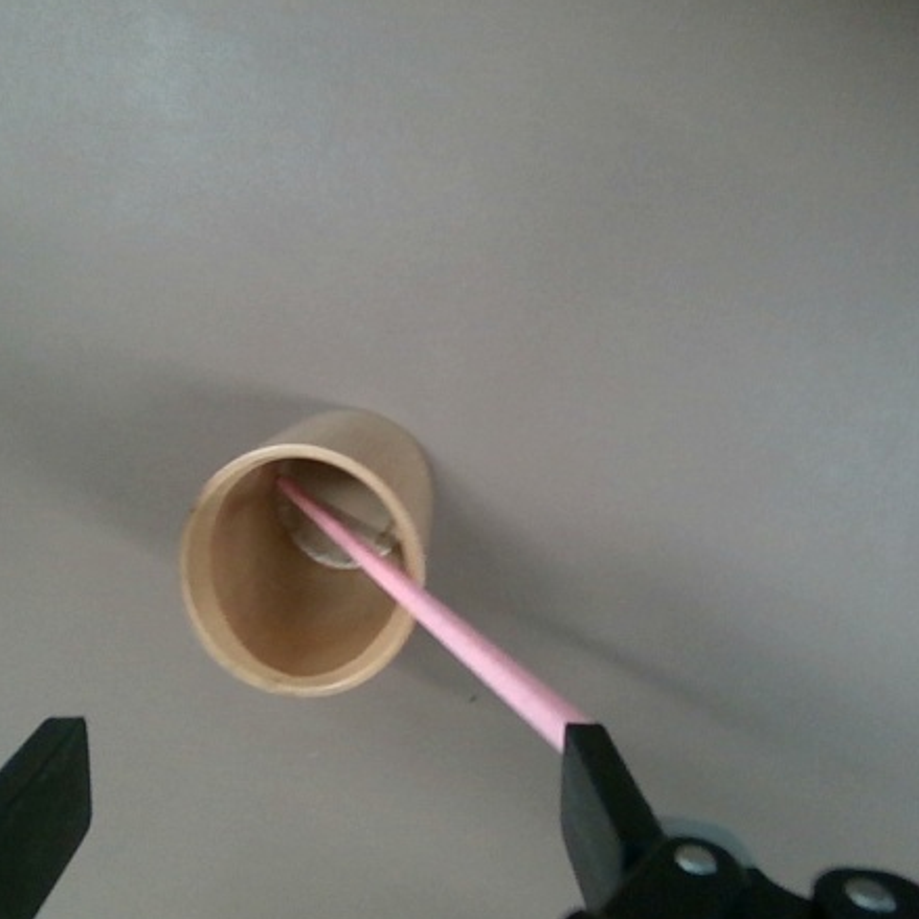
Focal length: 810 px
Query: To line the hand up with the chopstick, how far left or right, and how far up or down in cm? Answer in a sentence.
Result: To face the chopstick head-on, the hand should translate 2.5 cm right and 0.3 cm up.
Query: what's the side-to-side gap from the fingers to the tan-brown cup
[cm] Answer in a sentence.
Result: In the left-right direction, the tan-brown cup is displaced from the claw by 2.2 cm left.
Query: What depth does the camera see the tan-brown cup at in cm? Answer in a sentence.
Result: From the viewpoint of this photo, the tan-brown cup is 35.9 cm away.
